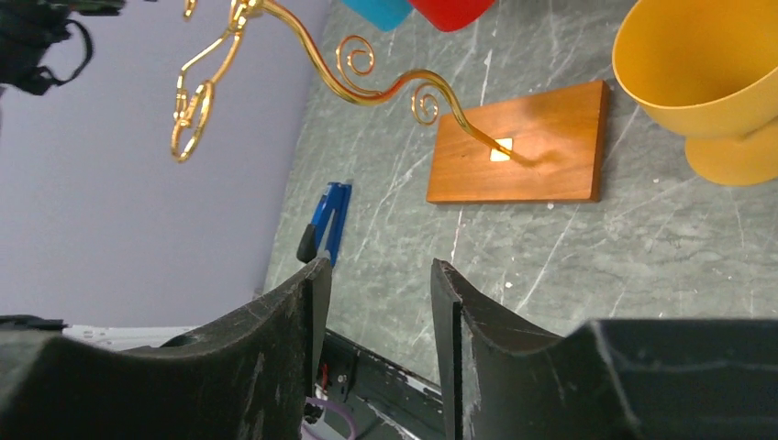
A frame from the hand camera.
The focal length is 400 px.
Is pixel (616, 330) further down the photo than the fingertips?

yes

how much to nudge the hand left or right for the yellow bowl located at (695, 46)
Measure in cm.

right by 19 cm

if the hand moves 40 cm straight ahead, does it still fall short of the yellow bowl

no

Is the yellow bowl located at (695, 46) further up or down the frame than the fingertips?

up

